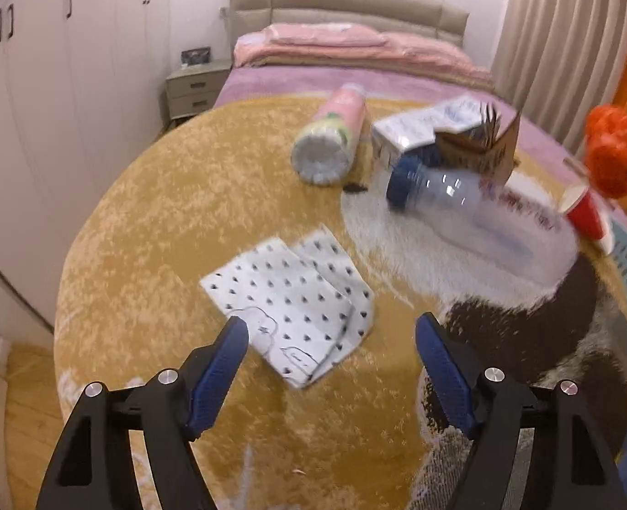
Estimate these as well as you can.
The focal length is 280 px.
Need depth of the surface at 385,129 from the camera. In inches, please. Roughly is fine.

9 in

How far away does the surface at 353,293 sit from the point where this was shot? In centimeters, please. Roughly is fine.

17 cm

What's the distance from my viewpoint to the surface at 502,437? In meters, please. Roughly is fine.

0.05 m

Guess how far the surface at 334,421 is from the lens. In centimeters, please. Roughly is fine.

12 cm

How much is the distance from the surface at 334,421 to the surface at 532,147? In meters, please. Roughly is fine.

1.29 m

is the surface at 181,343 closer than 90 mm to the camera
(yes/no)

No

